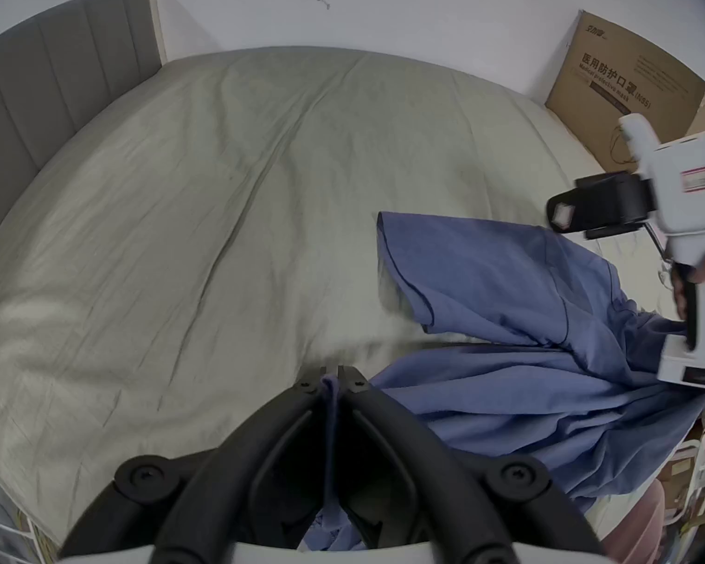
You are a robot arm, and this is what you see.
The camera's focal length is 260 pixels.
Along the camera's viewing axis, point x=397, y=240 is 23.6 centimetres out.
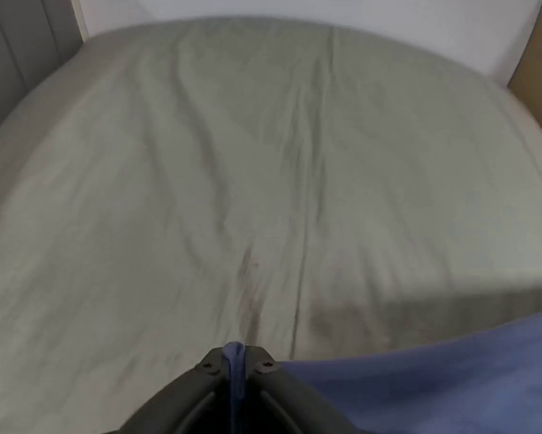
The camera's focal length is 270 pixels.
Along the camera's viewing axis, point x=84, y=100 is 35.4 centimetres out.
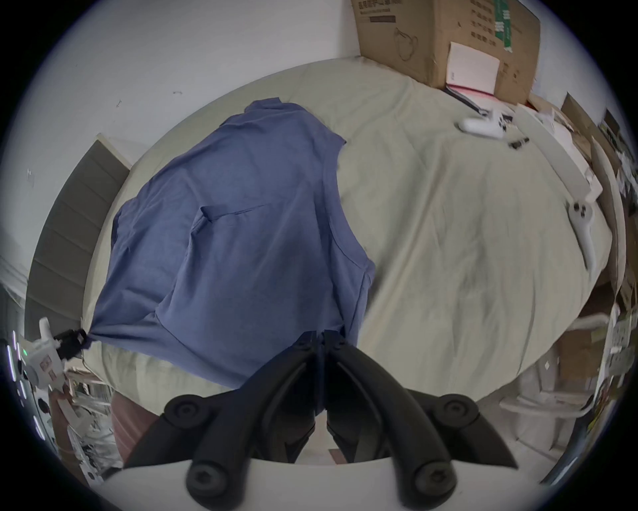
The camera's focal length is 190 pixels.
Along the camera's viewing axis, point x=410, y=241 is 16.5 centimetres out.
